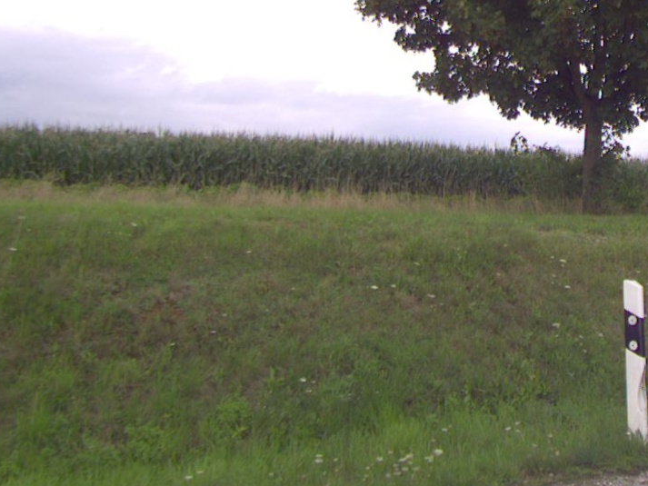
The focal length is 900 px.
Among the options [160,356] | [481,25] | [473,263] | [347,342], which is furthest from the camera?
[481,25]

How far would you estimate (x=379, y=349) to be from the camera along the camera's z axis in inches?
290

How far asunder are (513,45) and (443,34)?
2534 millimetres

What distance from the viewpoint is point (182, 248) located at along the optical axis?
798 cm

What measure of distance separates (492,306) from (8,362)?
3.96 m

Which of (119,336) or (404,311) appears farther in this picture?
(404,311)

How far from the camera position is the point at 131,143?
25993 mm

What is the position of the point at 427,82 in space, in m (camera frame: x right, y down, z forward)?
(2.25, -3.35, 19.40)

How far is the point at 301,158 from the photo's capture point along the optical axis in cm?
2622

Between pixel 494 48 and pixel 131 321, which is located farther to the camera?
pixel 494 48

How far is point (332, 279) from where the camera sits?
8106 mm

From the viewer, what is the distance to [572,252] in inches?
360

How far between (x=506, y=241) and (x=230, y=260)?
2.75 metres

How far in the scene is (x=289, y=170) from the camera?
26.1 metres

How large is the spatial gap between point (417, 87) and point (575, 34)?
564cm

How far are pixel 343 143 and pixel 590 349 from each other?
70.7 ft

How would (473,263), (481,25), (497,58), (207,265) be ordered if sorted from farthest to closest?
1. (497,58)
2. (481,25)
3. (473,263)
4. (207,265)

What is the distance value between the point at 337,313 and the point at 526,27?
10569 millimetres

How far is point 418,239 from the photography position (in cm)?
872

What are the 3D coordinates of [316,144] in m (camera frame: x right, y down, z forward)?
(-0.14, -2.78, 26.90)

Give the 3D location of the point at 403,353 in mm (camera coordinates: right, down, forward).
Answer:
(641, 860, 7292)

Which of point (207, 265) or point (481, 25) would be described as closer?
point (207, 265)

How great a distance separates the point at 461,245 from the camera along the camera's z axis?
870 centimetres
